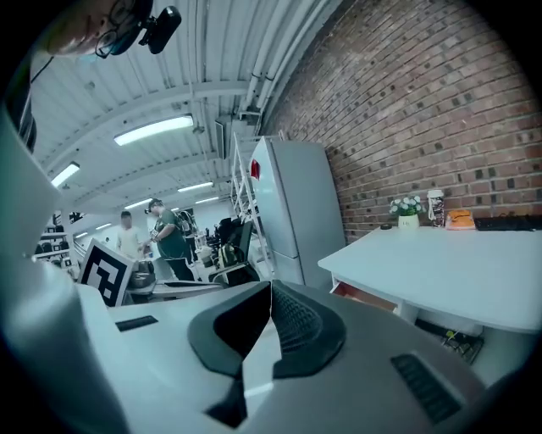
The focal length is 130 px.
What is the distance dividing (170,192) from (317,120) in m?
4.667

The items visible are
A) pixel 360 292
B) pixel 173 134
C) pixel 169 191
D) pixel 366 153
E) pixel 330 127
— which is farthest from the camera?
pixel 169 191

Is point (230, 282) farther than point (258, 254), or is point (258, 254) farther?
point (258, 254)

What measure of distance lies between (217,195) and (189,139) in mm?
2026

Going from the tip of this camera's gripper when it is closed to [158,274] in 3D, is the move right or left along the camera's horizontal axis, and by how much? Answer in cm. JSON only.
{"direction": "left", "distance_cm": 151.0}

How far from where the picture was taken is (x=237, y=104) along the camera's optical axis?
1673mm

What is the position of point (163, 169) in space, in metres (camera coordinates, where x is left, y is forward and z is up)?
(2.676, 2.523, 1.238)

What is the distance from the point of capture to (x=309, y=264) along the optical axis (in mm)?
851

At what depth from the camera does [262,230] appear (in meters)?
1.322

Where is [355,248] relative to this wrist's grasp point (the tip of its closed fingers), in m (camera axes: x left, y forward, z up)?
(-0.416, 0.443, -0.089)

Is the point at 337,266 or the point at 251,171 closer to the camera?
the point at 337,266

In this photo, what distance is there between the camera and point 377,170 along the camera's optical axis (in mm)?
668

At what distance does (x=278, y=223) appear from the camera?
0.883 meters

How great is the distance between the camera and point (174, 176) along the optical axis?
3.176 metres

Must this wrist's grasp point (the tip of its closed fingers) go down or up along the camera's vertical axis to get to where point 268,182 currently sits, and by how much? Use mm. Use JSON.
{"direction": "up", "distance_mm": 310}

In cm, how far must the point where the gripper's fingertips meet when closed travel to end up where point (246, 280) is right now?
112.9

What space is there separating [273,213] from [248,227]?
0.375 metres

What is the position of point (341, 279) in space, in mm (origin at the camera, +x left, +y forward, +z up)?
(-306, 485, -260)

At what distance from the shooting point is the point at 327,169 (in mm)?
956

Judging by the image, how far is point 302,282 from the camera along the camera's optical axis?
828 millimetres

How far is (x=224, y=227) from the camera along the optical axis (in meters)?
2.614

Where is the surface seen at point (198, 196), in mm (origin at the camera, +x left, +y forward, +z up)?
(2410, 3884, 774)

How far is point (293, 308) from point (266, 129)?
2.498 meters

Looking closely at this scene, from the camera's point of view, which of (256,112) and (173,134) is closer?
(256,112)

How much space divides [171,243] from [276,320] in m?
2.009

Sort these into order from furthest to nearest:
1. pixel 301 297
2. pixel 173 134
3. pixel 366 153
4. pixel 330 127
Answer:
pixel 173 134
pixel 330 127
pixel 366 153
pixel 301 297

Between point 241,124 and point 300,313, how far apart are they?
2449mm
